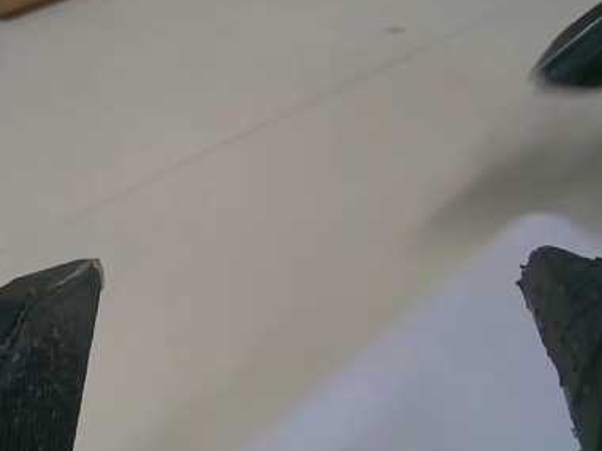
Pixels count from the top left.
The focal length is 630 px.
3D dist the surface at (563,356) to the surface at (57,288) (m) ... 0.072
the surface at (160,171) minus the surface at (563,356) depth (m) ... 0.252
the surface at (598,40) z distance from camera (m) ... 0.244
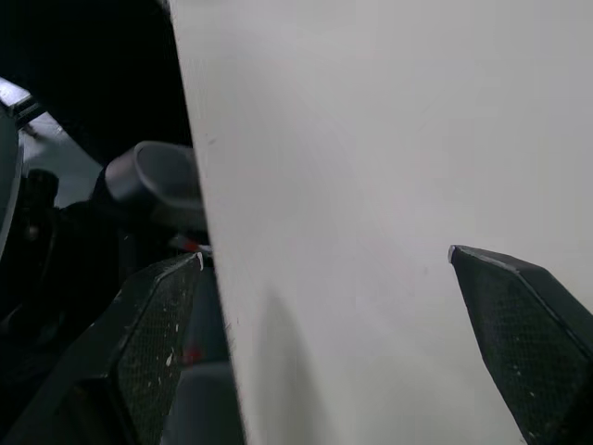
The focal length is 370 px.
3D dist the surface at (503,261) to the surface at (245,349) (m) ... 0.093
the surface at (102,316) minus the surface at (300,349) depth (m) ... -0.066
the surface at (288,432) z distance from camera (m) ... 0.118
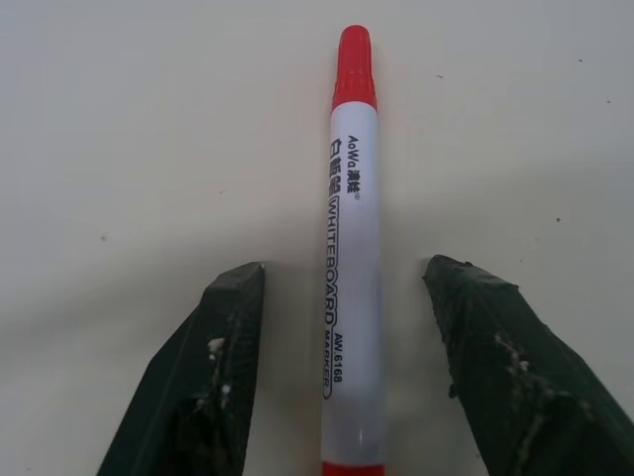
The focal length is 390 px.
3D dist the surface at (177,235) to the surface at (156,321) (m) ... 0.024
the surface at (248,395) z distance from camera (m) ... 0.083
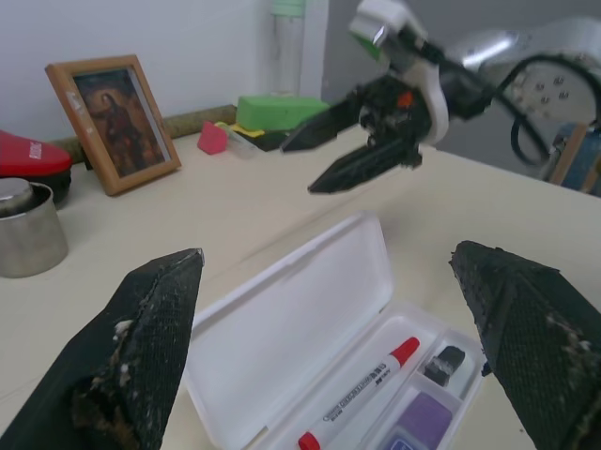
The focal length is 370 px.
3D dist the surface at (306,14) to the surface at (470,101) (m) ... 0.746
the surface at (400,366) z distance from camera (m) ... 0.291
